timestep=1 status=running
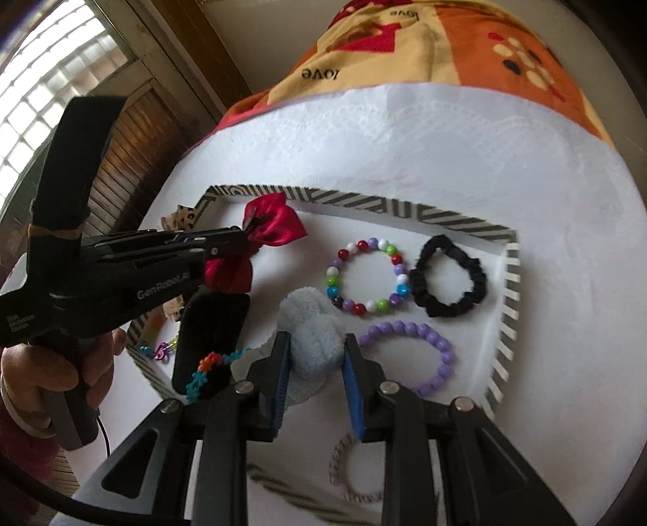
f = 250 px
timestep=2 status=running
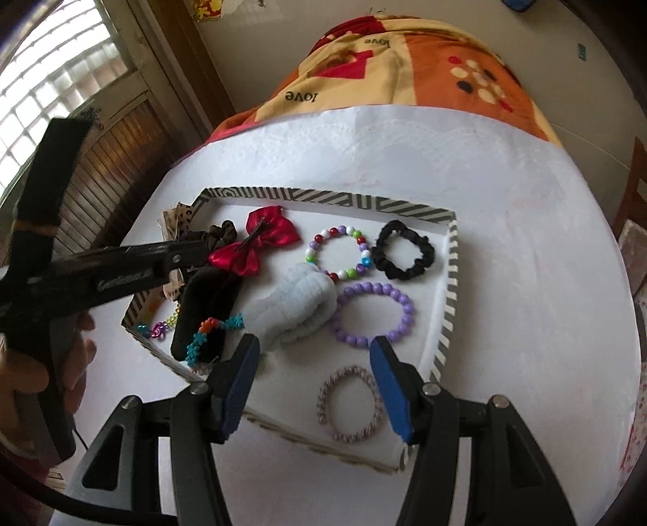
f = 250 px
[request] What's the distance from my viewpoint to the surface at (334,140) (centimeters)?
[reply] 28.9 cm.
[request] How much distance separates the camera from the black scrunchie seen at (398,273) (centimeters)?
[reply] 21.3 cm.
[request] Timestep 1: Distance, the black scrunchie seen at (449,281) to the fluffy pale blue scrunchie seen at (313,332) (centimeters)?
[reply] 12.0 cm.
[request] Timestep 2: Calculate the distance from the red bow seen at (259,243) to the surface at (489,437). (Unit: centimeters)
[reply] 25.7 cm.
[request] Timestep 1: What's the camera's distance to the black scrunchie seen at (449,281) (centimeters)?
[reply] 16.9 cm.
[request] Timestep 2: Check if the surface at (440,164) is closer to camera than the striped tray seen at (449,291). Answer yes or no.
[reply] No.
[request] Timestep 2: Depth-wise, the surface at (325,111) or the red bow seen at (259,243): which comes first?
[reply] The red bow seen at (259,243).
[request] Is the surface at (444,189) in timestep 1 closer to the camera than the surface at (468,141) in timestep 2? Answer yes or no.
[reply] Yes.
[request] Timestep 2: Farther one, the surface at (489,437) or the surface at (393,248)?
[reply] The surface at (393,248).
